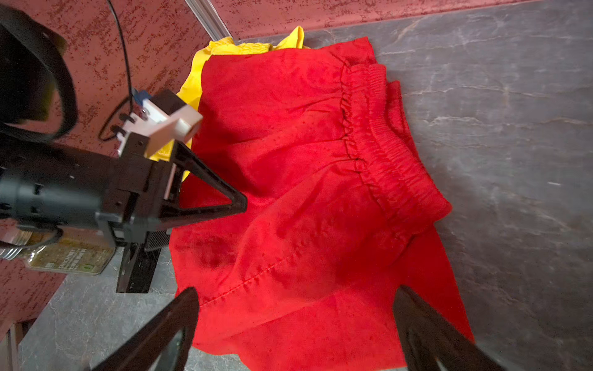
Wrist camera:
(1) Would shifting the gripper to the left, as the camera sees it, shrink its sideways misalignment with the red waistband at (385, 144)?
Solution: no
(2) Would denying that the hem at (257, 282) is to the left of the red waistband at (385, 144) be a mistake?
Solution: yes
